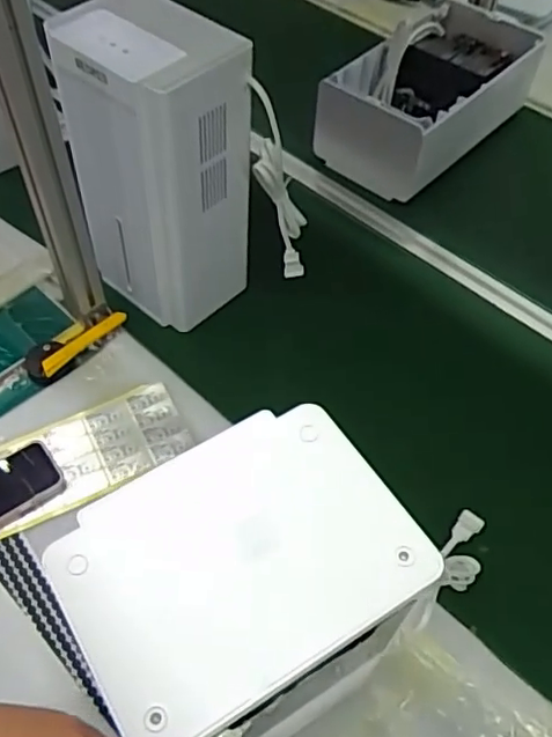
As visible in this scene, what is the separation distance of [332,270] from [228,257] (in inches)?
6.11

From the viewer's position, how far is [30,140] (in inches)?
28.65

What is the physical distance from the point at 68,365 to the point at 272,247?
31.1cm

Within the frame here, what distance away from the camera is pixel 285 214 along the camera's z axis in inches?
34.13

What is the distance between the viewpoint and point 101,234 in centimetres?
87.9

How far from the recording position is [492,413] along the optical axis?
90.4 cm

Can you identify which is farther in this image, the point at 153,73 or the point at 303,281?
the point at 303,281

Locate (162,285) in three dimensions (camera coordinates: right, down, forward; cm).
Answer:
(-15.3, -11.2, 90.4)

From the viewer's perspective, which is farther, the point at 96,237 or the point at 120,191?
the point at 96,237

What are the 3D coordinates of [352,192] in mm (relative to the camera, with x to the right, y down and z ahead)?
(122, -283, 1113)

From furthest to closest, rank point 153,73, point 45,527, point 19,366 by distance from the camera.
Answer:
point 19,366 → point 45,527 → point 153,73

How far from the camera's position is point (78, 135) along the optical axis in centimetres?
76.8

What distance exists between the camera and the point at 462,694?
645 mm

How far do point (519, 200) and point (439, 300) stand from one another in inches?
14.60

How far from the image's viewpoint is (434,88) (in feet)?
3.789

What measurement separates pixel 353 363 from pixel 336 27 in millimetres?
921

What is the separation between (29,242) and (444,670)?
79.2 cm

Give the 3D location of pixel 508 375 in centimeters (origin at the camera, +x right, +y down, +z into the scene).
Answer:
(30.3, 1.0, 89.2)

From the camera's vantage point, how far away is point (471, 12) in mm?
1195

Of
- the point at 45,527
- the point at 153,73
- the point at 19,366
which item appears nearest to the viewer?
the point at 153,73

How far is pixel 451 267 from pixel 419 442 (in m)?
0.262

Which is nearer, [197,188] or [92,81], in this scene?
[92,81]

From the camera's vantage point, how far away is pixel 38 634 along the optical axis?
67.2 cm
